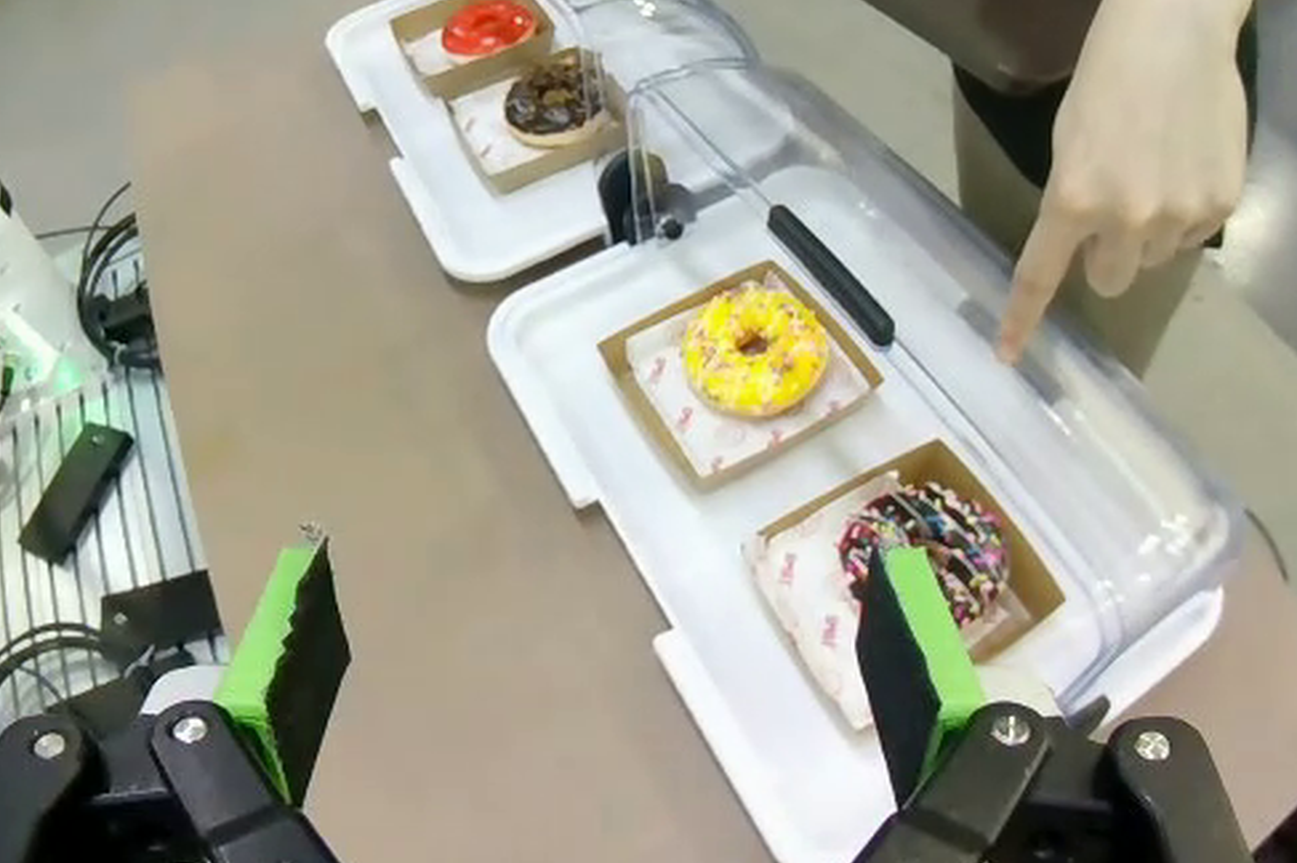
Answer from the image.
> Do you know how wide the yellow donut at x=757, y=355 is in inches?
Approx. 3.7 inches
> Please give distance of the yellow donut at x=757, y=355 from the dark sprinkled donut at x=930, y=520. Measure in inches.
Approx. 6.8 inches
